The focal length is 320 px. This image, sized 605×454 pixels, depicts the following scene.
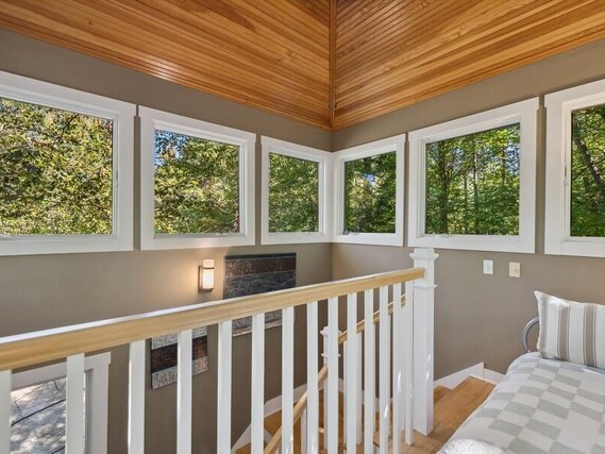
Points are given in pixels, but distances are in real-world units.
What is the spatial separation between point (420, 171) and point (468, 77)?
0.88 metres

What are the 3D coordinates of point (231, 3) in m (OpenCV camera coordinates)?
(-0.57, -1.79, 2.58)

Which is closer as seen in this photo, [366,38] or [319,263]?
[366,38]

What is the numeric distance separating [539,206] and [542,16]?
1.30 m

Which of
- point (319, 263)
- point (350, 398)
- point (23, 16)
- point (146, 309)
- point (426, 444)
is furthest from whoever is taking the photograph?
point (319, 263)

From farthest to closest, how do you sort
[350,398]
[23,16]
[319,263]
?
1. [319,263]
2. [23,16]
3. [350,398]

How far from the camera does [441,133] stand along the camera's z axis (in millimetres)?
2907

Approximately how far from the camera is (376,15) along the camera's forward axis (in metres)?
2.90

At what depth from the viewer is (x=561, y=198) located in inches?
86.6

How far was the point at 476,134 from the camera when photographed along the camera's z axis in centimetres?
273

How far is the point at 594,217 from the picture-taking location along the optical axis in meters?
2.12

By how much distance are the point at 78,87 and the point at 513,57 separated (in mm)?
3249

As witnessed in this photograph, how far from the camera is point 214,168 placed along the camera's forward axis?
314 centimetres

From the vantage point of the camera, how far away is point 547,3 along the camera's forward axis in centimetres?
204

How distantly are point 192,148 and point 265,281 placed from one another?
1.50 m

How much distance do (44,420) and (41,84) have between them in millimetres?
2312

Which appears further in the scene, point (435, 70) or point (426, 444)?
point (435, 70)

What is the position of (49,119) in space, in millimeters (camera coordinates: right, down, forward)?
(-1787, -760, 2326)

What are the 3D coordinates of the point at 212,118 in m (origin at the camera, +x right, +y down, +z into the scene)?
(-0.85, -1.03, 3.05)

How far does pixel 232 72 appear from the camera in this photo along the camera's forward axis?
9.75 feet

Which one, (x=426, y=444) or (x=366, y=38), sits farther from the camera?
(x=366, y=38)

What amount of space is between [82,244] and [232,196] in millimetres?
1329

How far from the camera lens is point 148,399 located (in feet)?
8.95
